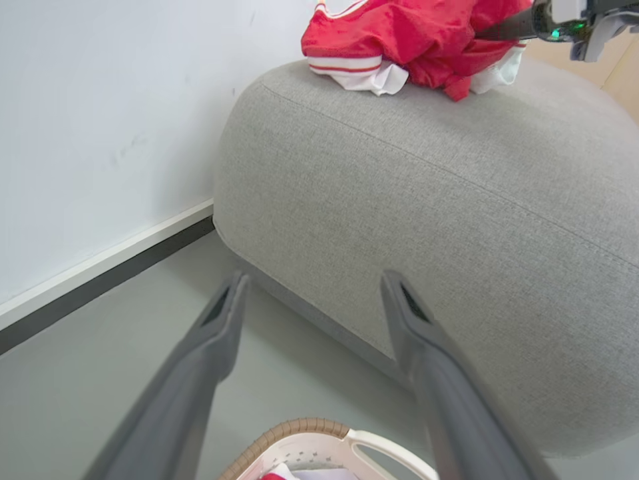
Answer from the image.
Range to the red garment at (413, 39)? I need it in metres. Round it.
Answer: 0.32 m
From the red garment at (413, 39), how far is the wall at (13, 133)? I need it in metres. Round it.
Answer: 0.40 m
Please determine how far apart the point at (188, 284) and the point at (282, 82) are. I need it in metres. Round it.
Answer: 0.35 m
I need the depth offset of the wall at (13, 133) relative to the point at (140, 414), please. I need it in metres. Round it.
Answer: 0.24 m
So how far is the point at (590, 175) from the point at (265, 356)? I need it in metres. Round it.
Answer: 0.43 m
Is the point at (265, 356) located more distant from the camera compared to the point at (590, 175)?
Answer: Yes
